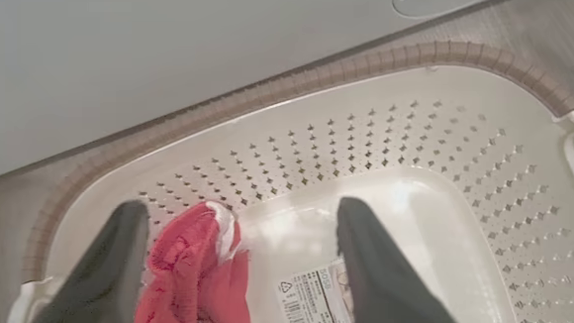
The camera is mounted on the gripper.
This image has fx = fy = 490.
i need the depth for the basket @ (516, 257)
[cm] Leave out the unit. 31.9
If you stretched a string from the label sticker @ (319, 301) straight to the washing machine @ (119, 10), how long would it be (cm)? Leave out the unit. 25.5
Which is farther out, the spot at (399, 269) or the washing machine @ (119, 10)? washing machine @ (119, 10)
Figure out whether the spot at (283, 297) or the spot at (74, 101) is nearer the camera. spot at (74, 101)
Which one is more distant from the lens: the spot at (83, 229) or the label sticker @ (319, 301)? label sticker @ (319, 301)
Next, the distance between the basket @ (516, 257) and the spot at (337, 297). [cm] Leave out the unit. 13.1
